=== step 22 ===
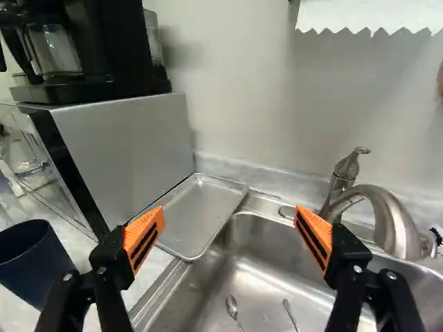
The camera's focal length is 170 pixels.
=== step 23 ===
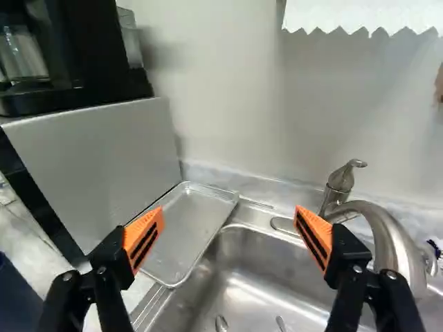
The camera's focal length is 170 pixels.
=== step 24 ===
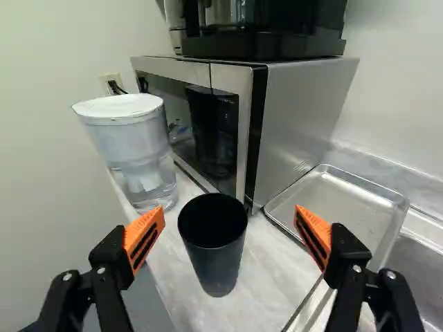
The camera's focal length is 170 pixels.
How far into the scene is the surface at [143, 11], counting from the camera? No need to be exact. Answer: 59cm.
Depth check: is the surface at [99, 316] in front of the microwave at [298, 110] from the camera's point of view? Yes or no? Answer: Yes.
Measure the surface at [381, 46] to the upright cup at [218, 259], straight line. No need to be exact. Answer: 59cm.
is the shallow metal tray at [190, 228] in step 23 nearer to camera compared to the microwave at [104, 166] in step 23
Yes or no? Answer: No.
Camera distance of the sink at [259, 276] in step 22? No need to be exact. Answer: 52cm.
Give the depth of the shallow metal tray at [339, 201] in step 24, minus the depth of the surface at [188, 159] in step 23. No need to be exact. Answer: -19cm.
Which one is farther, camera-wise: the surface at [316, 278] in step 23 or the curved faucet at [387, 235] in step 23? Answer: The surface at [316, 278] in step 23.
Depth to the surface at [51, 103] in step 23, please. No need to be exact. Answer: 28cm.
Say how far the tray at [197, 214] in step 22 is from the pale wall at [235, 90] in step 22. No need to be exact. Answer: 40cm.
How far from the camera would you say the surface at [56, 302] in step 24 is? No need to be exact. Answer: 8cm.
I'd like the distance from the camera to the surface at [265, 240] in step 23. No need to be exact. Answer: 45cm.
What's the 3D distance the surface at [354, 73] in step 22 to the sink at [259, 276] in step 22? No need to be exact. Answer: 62cm.
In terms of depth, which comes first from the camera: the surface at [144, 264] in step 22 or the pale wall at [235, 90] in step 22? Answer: The surface at [144, 264] in step 22.
